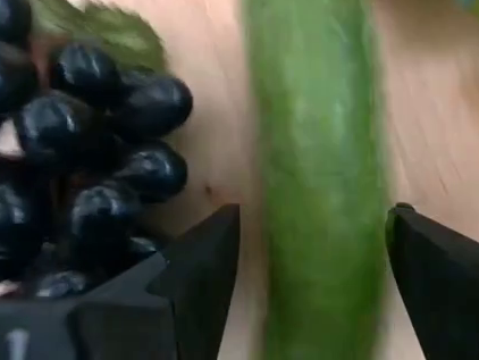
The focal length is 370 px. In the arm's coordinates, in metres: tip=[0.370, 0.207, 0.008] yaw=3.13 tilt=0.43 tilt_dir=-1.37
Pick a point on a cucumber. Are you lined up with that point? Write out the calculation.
Cucumber: pixel (312, 145)
Going straight down, the gripper lands at: (321, 217)
Offset right in the picture ≈ -0.002 m
Offset up in the picture ≈ 0.021 m
Picture right, in the arm's axes = (cos(yaw), sin(yaw)) = (cos(3.13), sin(3.13)) = (-1.000, 0.012)
Picture up, in the arm's axes = (-sin(yaw), cos(yaw)) = (-0.012, -1.000)
Move = offset right × picture right + offset up × picture up = -0.002 × (-1.000, 0.012) + 0.021 × (-0.012, -1.000) = (0.002, -0.021) m
Goal = tip + move = (0.370, 0.207) + (0.002, -0.021) = (0.372, 0.186) m
Distance to move = √(0.002² + (-0.021)²) = 0.021 m
Lined up (within 0.02 m)? 0.021 ≥ 0.02, so no
